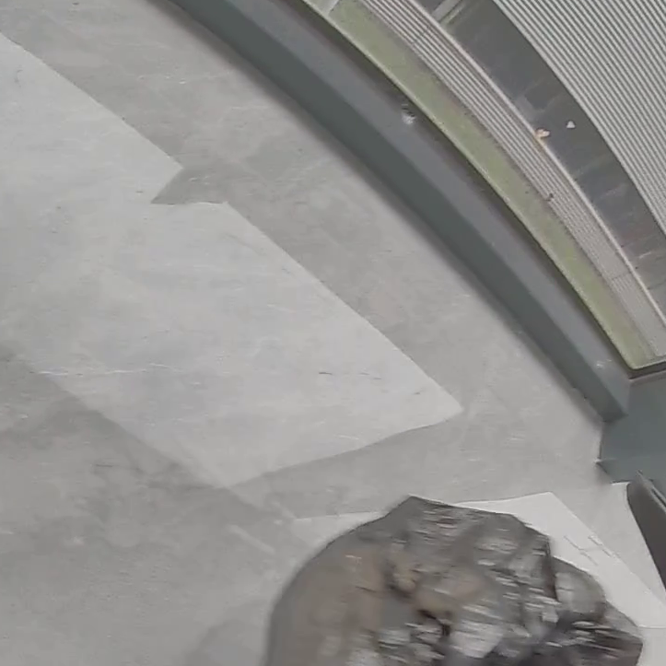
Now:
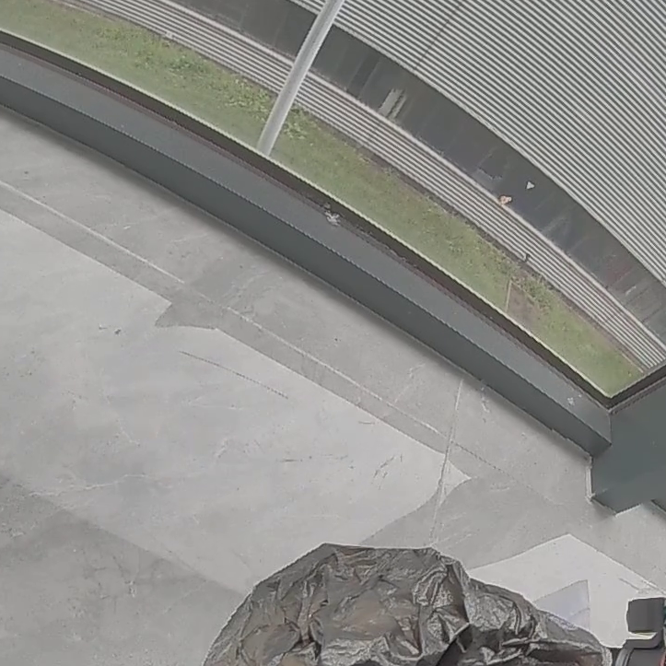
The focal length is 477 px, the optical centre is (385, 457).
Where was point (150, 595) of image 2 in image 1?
[162, 500]
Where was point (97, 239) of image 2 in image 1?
[147, 89]
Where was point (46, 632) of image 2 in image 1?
[44, 530]
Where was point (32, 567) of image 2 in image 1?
[35, 457]
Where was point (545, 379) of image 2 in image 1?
[579, 336]
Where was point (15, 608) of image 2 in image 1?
[11, 501]
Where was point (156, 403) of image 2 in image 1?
[193, 287]
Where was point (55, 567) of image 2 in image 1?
[61, 459]
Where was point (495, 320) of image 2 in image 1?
[543, 264]
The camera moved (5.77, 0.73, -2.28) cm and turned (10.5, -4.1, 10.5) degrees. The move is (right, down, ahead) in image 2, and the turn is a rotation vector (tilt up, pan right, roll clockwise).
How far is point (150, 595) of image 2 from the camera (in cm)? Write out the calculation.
In image 1: (162, 500)
Lens distortion: too large to triangulate
Estimated depth ≈ 32.7 cm
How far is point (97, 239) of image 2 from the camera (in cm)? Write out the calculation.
In image 1: (147, 89)
Lens distortion: too large to triangulate
Estimated depth ≈ 38.3 cm
